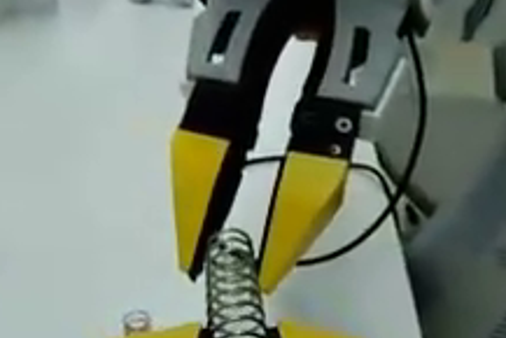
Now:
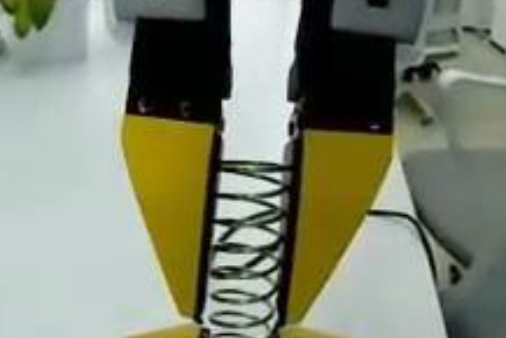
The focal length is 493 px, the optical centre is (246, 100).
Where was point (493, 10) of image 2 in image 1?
out of view
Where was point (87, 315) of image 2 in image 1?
[92, 267]
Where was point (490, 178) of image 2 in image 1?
[448, 124]
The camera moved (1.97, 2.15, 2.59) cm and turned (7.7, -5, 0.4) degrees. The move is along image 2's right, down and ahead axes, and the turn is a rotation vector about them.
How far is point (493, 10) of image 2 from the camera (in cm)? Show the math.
In image 1: out of view, so can't triangulate
Depth by eye ≈ 449.9 cm
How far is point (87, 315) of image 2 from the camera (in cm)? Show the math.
In image 1: (92, 267)
Lens distortion: too large to triangulate
Depth by eye ≈ 25.7 cm
